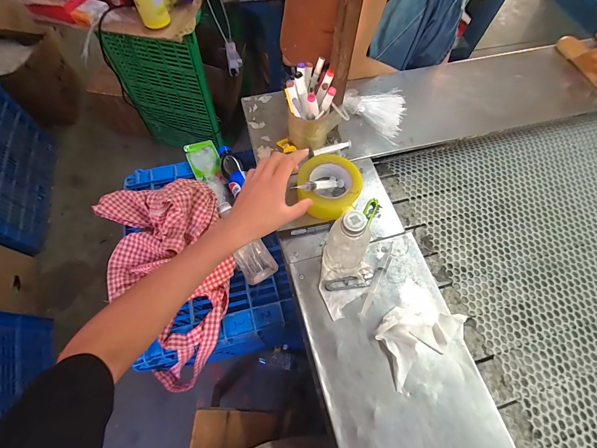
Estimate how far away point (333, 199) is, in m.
0.514
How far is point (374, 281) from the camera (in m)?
0.482
